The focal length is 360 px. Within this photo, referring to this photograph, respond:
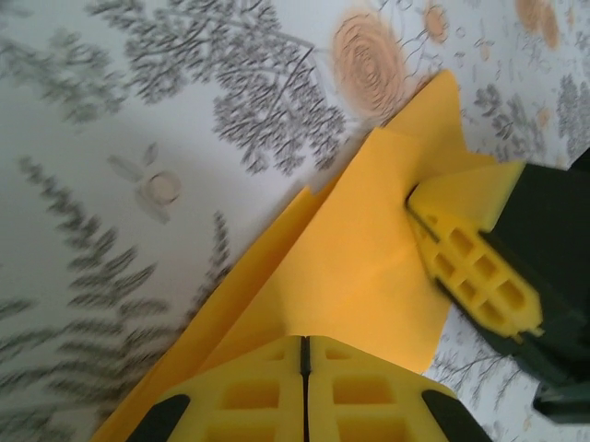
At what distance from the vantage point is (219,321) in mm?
98

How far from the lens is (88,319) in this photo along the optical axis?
79mm

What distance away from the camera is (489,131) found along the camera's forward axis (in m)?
0.197

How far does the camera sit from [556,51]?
262mm

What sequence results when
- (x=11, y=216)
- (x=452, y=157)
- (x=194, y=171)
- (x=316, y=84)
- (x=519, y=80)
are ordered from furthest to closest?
1. (x=519, y=80)
2. (x=452, y=157)
3. (x=316, y=84)
4. (x=194, y=171)
5. (x=11, y=216)

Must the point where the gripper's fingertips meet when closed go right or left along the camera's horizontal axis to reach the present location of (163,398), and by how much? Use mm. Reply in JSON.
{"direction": "left", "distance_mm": 25}

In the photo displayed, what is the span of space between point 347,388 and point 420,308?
0.098 meters

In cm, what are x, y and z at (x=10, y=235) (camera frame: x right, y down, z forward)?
(-5.7, 0.3, 7.0)

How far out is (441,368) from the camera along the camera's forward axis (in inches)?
6.69

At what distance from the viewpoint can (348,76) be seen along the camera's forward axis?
12.8cm

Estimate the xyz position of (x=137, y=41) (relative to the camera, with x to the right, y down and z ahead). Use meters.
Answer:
(-0.038, -0.042, 0.084)

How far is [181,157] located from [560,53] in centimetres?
30.8

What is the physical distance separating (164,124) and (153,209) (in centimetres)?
2.1

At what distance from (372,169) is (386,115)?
25mm

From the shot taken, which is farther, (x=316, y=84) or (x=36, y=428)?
(x=316, y=84)

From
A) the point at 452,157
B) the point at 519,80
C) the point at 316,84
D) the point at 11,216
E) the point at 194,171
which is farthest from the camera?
the point at 519,80

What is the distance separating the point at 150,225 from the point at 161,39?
0.150ft

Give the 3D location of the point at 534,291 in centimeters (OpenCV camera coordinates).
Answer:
(7.3, 2.2, 11.0)

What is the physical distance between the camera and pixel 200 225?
95 millimetres

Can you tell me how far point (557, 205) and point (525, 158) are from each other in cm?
13.3

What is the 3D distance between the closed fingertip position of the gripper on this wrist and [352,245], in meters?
0.046

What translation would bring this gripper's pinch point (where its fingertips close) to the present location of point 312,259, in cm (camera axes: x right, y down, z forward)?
(0.3, -2.2, 2.2)

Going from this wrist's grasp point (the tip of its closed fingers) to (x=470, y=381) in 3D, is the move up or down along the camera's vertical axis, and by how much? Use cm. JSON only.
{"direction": "down", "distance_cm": 5.1}

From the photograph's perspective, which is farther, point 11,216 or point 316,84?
point 316,84

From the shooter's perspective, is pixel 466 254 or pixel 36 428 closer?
pixel 36 428

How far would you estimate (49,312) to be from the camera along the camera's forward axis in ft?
0.244

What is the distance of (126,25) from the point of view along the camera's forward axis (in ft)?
0.270
